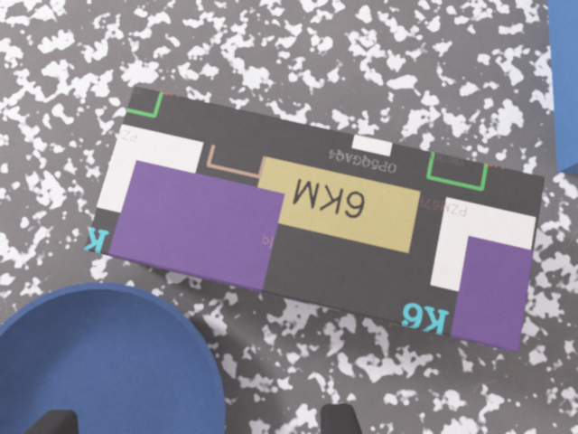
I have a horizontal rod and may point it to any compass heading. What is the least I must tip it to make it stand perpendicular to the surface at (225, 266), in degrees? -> 90°
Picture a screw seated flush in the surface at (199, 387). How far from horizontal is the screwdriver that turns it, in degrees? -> 47°
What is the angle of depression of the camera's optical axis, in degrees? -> 80°
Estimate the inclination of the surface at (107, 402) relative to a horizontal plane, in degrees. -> 0°
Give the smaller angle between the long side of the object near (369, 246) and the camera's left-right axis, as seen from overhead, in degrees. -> 13°
